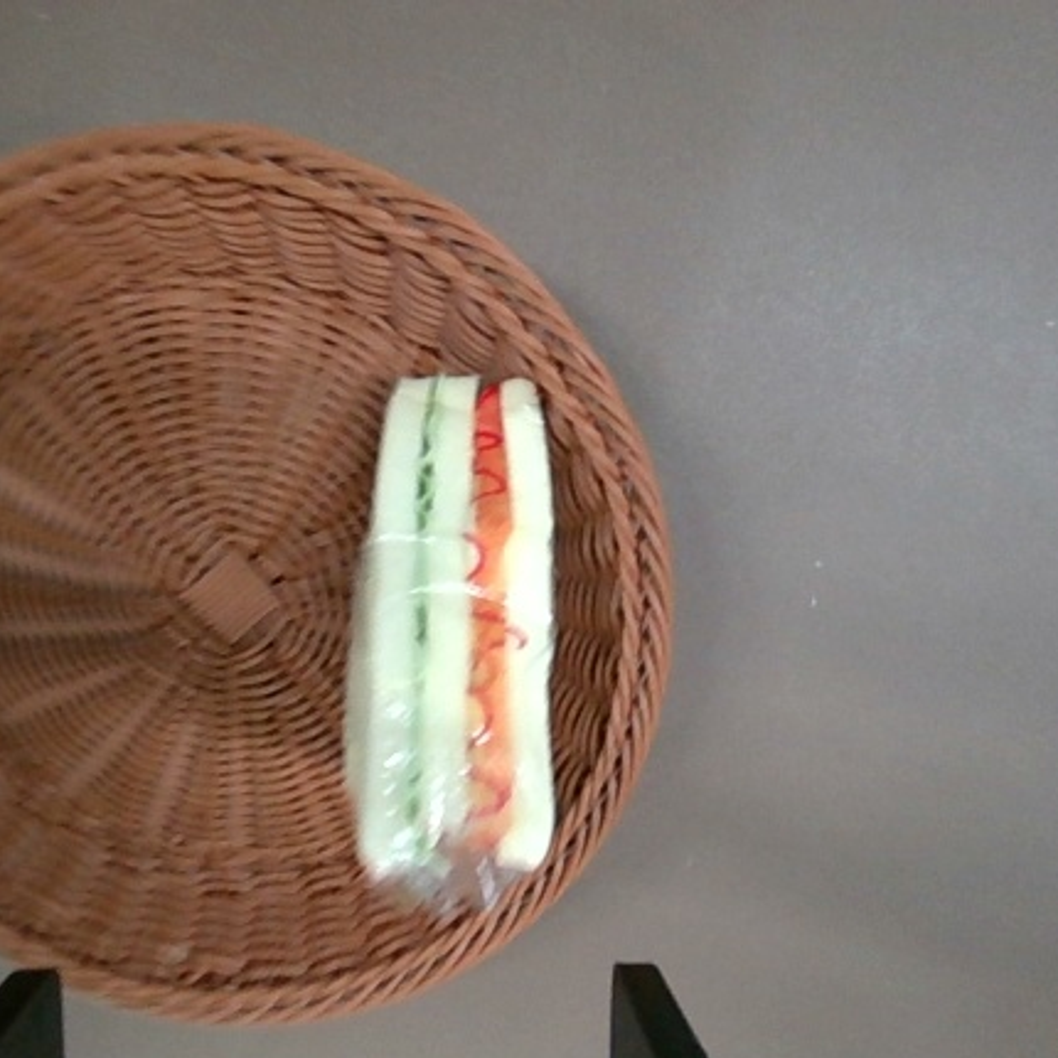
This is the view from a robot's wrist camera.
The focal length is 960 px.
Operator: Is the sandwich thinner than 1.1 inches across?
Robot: No.
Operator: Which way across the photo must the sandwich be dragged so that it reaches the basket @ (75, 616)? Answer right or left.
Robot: left
